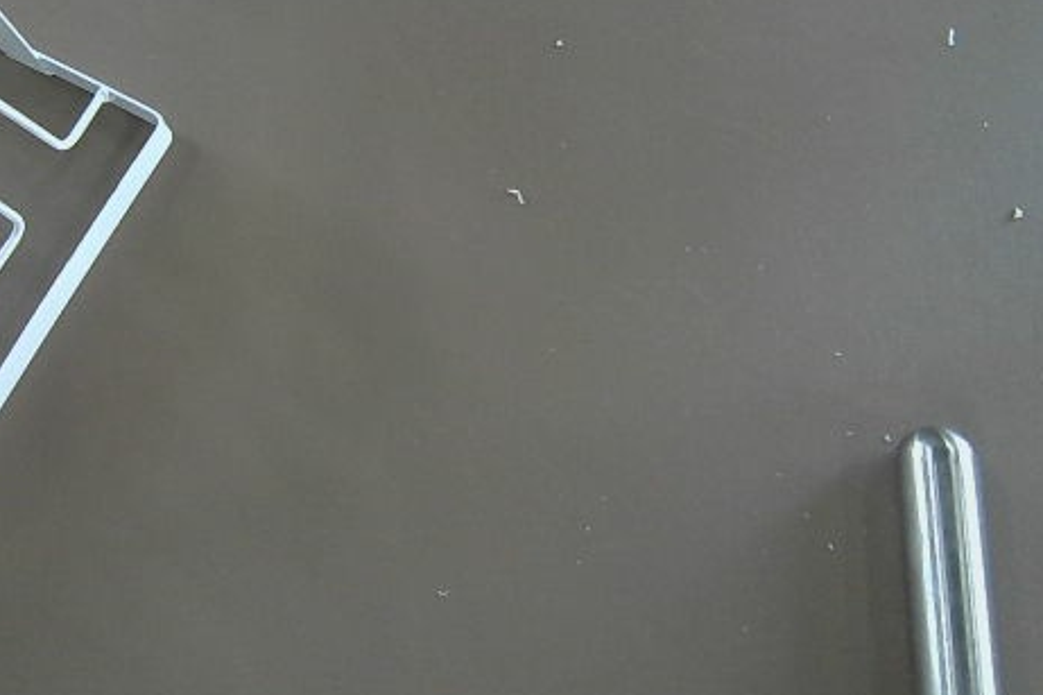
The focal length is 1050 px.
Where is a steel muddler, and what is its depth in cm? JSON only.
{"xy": [951, 585], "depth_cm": 32.7}
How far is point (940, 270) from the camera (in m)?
0.367
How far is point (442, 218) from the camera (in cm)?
37.7
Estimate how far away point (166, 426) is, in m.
0.356
